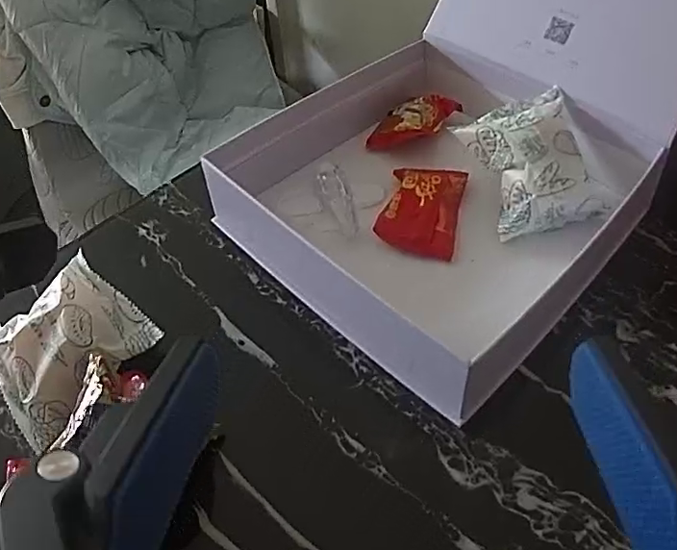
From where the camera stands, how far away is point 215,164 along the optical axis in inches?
15.10

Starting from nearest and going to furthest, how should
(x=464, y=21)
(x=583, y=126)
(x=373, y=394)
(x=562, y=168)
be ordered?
(x=373, y=394) < (x=562, y=168) < (x=583, y=126) < (x=464, y=21)

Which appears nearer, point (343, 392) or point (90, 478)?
point (90, 478)

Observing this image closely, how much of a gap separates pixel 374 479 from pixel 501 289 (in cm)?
14.2

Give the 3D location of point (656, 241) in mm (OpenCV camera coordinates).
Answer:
(222, -18, 372)

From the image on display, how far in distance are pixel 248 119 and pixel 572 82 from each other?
55.3 centimetres

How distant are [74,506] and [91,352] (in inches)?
10.15

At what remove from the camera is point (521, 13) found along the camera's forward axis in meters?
0.40

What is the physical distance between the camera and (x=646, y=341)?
1.057ft

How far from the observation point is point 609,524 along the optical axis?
0.26m

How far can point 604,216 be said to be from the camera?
0.39 meters

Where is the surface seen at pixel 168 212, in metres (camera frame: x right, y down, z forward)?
(-0.127, -0.044, 0.428)

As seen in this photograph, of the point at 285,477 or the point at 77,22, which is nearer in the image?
the point at 285,477

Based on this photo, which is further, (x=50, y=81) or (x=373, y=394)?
(x=50, y=81)

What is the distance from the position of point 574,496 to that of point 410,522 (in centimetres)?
8.3

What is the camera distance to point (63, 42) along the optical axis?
0.69 meters

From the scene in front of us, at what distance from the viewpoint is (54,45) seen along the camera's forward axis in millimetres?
687

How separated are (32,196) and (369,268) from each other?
3.123 ft

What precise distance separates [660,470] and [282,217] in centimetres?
35.3

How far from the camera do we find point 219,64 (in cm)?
92.6

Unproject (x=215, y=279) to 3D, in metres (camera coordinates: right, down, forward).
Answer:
(-0.080, 0.004, 0.384)

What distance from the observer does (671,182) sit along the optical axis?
1.333 ft

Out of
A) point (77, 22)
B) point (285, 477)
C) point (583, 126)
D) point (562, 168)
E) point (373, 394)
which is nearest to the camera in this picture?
point (285, 477)
